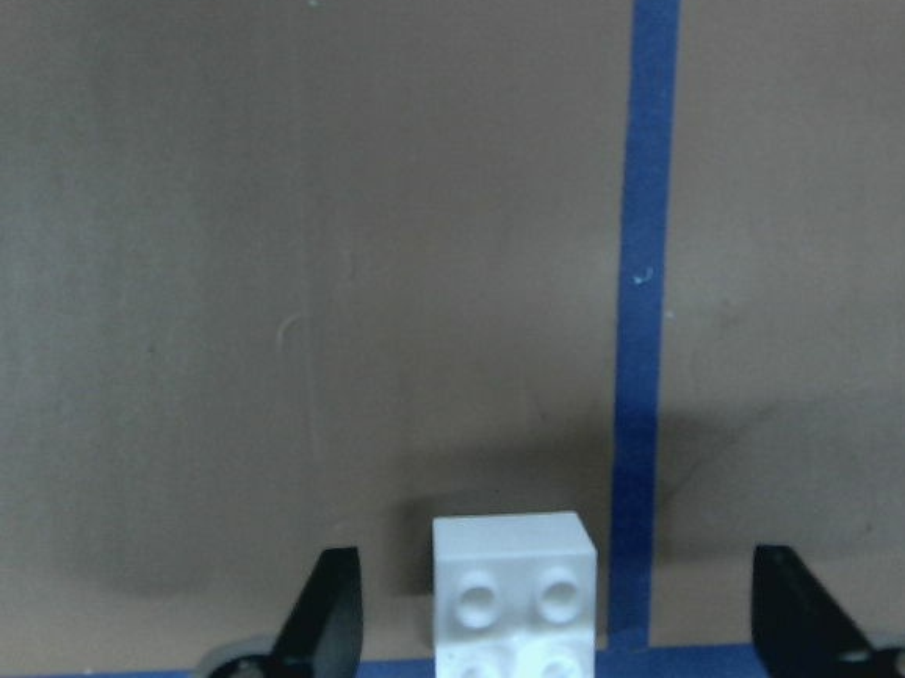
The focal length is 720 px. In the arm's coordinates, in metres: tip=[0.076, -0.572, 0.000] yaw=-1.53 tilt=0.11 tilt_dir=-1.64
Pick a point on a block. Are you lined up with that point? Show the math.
Block: pixel (512, 572)
Where the gripper would land: (561, 564)
Offset right in the image ≈ -0.012 m
Offset up in the image ≈ 0.004 m
Image right, in the arm's axes = (cos(yaw), sin(yaw)) = (cos(-1.53), sin(-1.53)) = (0.041, -0.999)
Image up, in the arm's axes = (-sin(yaw), cos(yaw)) = (0.999, 0.041)
Move = offset right × image right + offset up × image up = -0.012 × (0.041, -0.999) + 0.004 × (0.999, 0.041) = (0.004, 0.012) m
Target = tip + move = (0.076, -0.572) + (0.004, 0.012) = (0.080, -0.560) m
Length of the move = √(0.004² + 0.012²) = 0.013 m
Lined up (within 0.02 m)? 0.013 < 0.02, so yes
